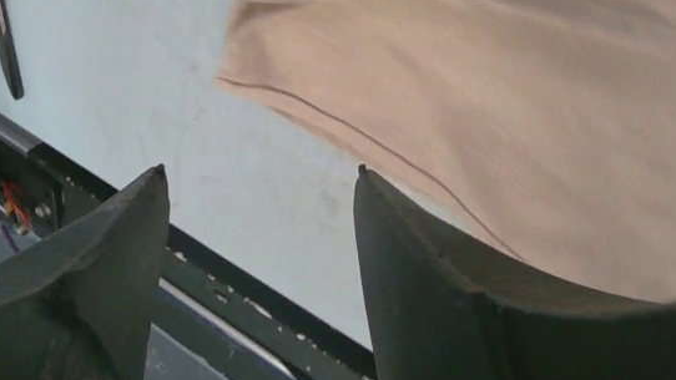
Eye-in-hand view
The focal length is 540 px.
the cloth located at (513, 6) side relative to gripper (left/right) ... Right
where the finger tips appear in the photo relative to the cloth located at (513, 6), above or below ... Below
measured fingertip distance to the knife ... 32.9 cm
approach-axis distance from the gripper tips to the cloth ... 8.1 cm
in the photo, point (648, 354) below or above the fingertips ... Below
